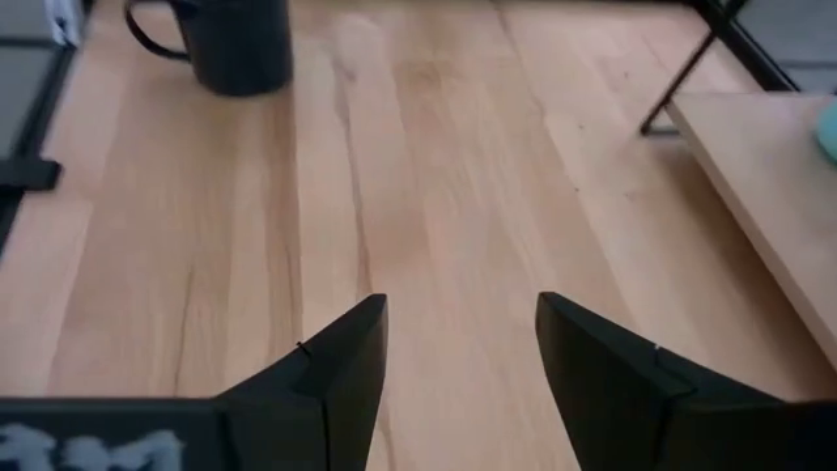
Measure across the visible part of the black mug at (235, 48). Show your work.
Actual span ≈ 11.8 cm
Endpoints: (145, 48), (290, 48)
Span in pixels = 290 - 145 = 145 px
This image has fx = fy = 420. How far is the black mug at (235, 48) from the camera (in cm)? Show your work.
Depth = focal length * actual span / span in pixels = 420 * 11.8 / 145 = 34.2 cm
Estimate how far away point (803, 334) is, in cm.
32.2
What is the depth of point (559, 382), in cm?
9.1
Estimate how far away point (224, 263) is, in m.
0.286
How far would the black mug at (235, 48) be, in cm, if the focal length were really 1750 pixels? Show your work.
Depth = focal length * actual span / span in pixels = 1750 * 11.8 / 145 = 142.4 cm
